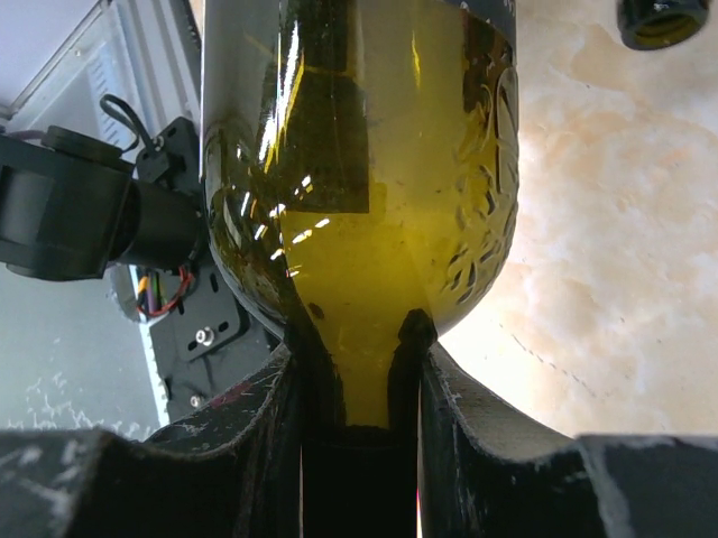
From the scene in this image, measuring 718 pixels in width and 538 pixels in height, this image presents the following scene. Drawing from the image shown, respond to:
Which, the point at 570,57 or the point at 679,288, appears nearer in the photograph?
the point at 679,288

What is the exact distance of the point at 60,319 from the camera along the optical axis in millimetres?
487

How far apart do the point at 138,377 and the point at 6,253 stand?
17.3cm

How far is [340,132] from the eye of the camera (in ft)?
0.305

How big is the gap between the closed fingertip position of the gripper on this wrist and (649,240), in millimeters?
163

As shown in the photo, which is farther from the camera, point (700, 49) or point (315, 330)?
point (700, 49)

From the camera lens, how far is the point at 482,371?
10.41 inches

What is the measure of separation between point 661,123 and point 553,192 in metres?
0.059

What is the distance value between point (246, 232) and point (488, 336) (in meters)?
0.193

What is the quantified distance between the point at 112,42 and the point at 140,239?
279 millimetres

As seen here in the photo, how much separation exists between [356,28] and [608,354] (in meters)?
0.207

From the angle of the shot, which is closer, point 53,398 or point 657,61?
point 657,61

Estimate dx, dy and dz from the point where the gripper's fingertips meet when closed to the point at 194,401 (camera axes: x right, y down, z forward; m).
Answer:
(-0.125, 0.078, 0.219)

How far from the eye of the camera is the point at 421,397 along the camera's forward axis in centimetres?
9.1

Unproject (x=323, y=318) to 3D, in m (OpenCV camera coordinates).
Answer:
(-0.007, 0.011, 0.103)

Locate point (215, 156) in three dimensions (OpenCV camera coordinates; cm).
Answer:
(-3.1, -2.4, 10.6)

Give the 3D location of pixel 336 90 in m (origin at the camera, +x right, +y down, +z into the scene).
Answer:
(-0.004, -0.034, 0.092)

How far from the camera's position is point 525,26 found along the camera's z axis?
0.894ft

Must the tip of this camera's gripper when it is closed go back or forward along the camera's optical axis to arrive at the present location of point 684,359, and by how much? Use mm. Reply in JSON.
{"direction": "forward", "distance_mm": 66}

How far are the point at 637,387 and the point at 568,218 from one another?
0.090 meters

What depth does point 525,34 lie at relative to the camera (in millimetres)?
272

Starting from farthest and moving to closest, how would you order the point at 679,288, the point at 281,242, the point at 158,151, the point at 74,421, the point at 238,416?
the point at 74,421 → the point at 158,151 → the point at 679,288 → the point at 281,242 → the point at 238,416

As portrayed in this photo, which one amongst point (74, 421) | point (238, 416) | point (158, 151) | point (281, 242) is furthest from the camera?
point (74, 421)

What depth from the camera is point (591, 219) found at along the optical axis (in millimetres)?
243

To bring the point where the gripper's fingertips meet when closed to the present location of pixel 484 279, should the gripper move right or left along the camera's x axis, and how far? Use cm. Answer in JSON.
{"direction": "right", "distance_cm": 2.7}

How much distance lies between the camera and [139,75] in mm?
468

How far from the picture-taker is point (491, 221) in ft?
0.346
